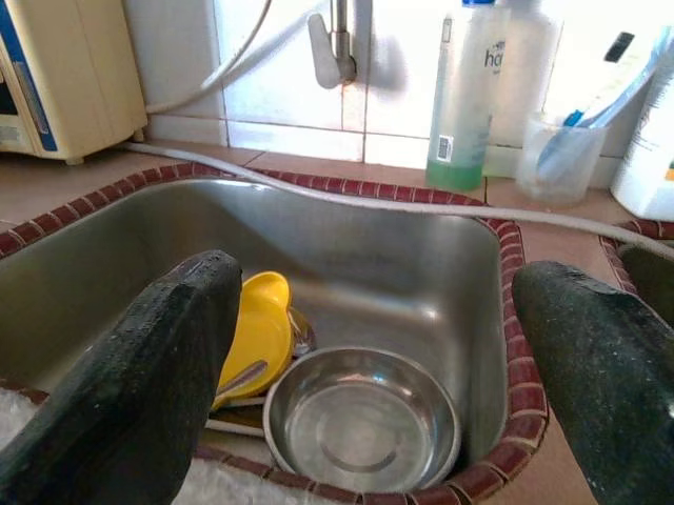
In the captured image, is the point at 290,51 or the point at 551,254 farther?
the point at 290,51

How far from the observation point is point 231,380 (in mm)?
384

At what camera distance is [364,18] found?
0.453m

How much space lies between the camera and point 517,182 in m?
0.450

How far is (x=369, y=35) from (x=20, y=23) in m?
0.335

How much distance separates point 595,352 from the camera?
7.0cm

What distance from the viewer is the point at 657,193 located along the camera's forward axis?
0.388 metres

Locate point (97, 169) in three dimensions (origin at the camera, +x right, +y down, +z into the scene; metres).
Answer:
(-0.275, -0.086, 0.484)

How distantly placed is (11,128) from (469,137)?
0.480m

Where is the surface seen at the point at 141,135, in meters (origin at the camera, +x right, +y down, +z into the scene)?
(-0.267, -0.151, 0.577)

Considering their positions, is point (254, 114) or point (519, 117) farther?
point (254, 114)

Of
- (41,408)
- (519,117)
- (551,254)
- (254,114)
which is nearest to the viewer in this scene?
(41,408)

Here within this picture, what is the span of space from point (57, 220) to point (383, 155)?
0.353 metres

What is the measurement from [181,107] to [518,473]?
55.2cm

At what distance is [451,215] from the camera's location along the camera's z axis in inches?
16.52

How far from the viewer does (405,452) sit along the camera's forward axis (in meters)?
0.352

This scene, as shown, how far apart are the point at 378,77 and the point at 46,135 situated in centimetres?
36.2

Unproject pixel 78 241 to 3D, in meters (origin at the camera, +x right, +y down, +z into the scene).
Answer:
(-0.247, -0.003, 0.403)

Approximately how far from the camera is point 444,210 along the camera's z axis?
41.9 cm

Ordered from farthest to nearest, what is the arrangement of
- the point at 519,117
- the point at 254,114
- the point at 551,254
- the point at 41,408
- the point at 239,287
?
the point at 254,114 → the point at 519,117 → the point at 551,254 → the point at 239,287 → the point at 41,408

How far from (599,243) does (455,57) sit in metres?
0.217

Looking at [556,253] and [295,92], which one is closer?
[556,253]

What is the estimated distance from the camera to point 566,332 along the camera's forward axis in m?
0.079
